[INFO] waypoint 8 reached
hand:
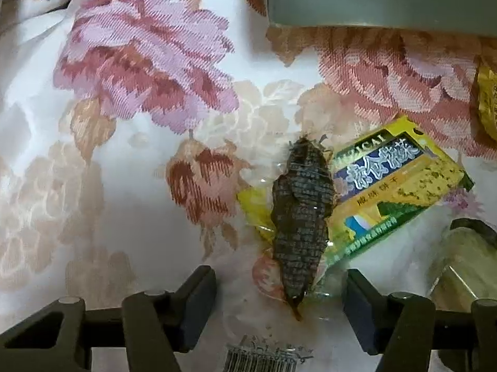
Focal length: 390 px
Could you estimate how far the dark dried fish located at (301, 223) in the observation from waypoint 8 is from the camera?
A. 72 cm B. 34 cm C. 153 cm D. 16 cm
D. 16 cm
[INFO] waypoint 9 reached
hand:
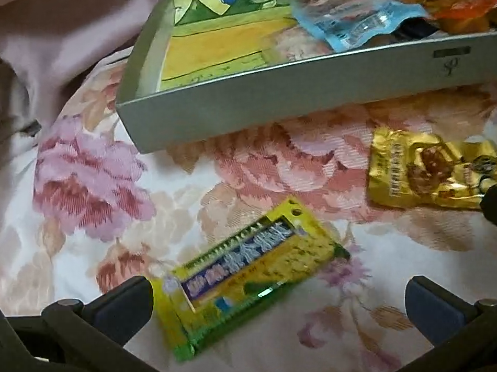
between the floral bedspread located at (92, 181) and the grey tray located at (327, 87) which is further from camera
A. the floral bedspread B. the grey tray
A. the floral bedspread
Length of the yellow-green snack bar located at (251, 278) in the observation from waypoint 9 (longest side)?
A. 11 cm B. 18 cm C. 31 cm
A. 11 cm
